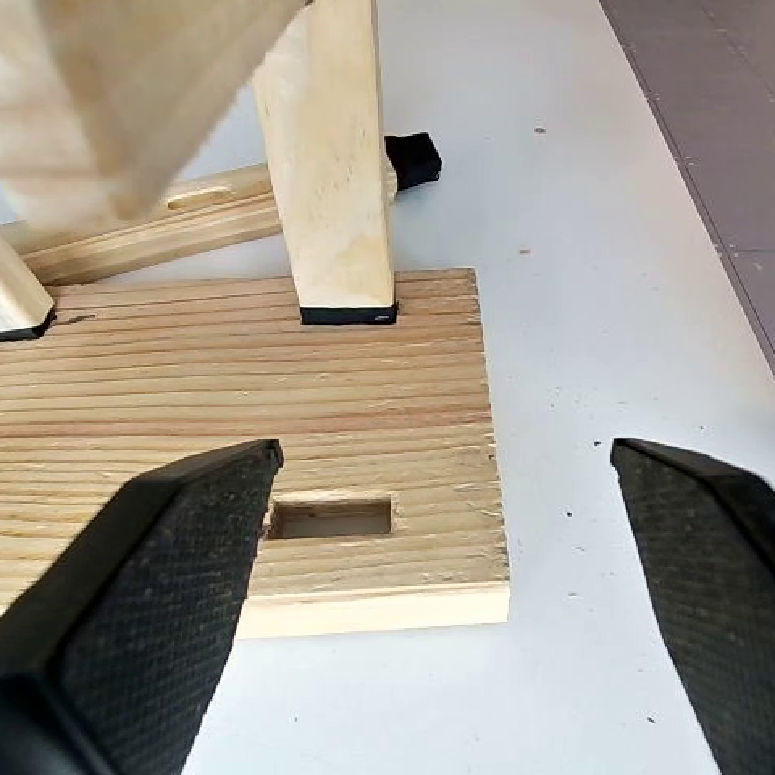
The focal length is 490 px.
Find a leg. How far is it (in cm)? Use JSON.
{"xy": [317, 81], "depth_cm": 14.4}
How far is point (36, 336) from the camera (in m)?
0.198
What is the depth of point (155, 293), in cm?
21.3
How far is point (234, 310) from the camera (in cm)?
20.6
